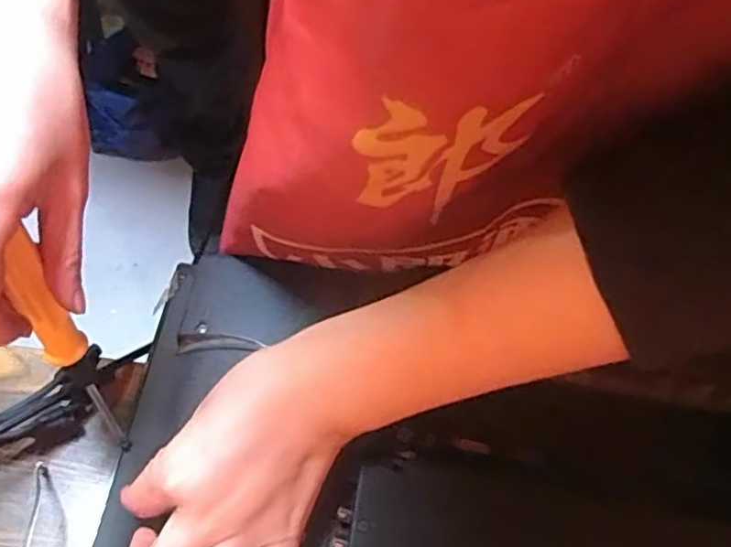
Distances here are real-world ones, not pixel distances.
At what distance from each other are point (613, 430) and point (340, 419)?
0.473 ft

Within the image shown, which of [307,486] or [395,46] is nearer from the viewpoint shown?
[395,46]

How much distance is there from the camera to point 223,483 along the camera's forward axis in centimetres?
25.4

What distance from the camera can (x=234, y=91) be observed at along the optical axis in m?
1.22

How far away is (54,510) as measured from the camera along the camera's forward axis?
340mm

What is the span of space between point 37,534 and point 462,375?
24.9 cm

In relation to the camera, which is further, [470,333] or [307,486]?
[307,486]

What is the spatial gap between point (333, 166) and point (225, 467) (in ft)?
0.41

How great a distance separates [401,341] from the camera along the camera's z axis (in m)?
0.26

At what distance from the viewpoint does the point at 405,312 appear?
10.43 inches

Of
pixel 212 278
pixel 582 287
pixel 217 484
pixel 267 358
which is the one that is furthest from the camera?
pixel 212 278

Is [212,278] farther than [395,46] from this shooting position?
Yes

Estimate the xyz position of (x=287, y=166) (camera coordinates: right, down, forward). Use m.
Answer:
(-0.033, -0.043, 0.272)

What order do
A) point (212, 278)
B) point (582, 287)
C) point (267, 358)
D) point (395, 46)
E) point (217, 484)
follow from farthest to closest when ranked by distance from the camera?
point (212, 278) > point (267, 358) > point (217, 484) > point (582, 287) > point (395, 46)

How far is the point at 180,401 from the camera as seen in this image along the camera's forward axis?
0.36 m

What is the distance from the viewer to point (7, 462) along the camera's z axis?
0.34m

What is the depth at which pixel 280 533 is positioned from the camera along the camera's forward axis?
0.877 feet

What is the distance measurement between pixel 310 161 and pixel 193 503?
0.14 m

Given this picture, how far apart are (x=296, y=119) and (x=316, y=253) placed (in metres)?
0.11

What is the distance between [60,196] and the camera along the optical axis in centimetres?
25.1

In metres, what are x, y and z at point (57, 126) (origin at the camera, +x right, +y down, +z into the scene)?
(-0.117, -0.056, 0.239)

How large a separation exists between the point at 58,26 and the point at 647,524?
1.072 ft

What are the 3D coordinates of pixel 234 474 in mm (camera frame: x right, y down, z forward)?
(-53, 80, 256)
